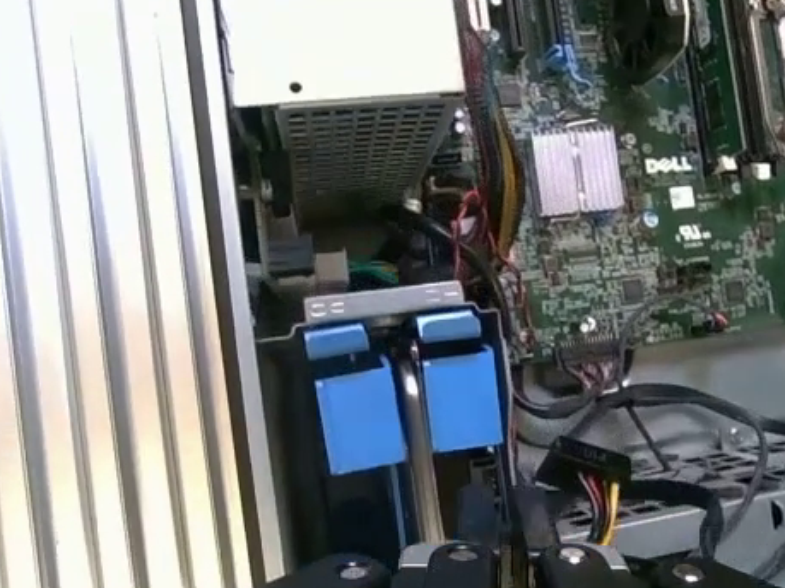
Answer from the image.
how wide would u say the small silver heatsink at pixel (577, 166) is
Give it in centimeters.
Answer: ~4.3 cm.
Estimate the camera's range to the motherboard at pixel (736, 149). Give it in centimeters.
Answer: ~33.6 cm.
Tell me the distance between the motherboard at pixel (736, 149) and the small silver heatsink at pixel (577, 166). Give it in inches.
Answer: ~3.1 in.
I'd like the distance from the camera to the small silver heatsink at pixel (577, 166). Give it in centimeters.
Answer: ~34.1 cm.
